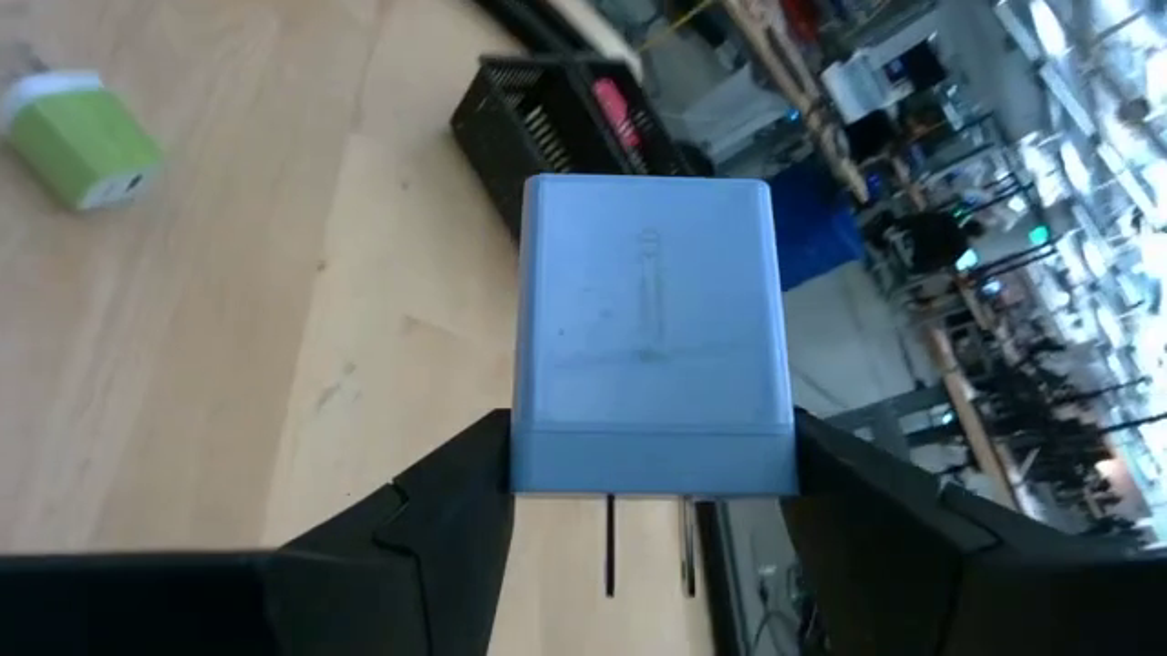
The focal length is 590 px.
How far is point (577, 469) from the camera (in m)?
0.088
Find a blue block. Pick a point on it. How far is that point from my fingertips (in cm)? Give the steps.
Where the fingertips would meet: pixel (643, 432), depth: about 10.9 cm
Blue block: pixel (653, 412), depth: about 9.1 cm
Ahead = object depth - fingertip depth = 9.1 - 10.9 = -1.8 cm
Right of the fingertips: about 0.0 cm
Down from the fingertips: about -0.6 cm
Total distance = sqrt(ahead^2 + right^2 + down^2) = sqrt((-1.8)^2 + 0.0^2 + (-0.6)^2) = 1.9 cm
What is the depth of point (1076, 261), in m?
4.201
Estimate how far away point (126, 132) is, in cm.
19.9
